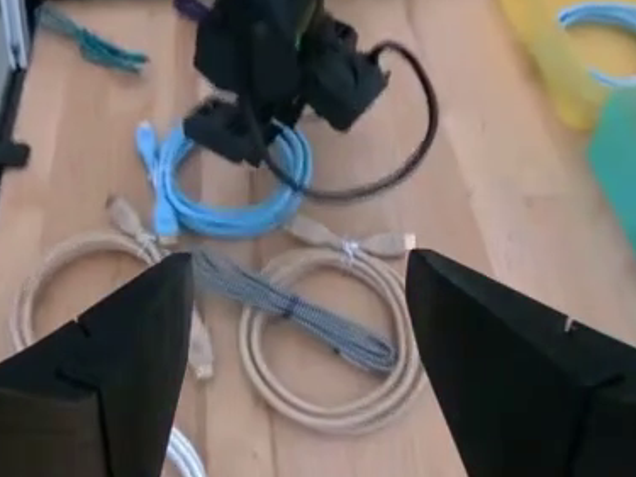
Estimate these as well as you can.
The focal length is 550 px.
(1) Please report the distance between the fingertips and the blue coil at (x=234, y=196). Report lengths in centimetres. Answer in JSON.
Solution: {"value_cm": 38.1}
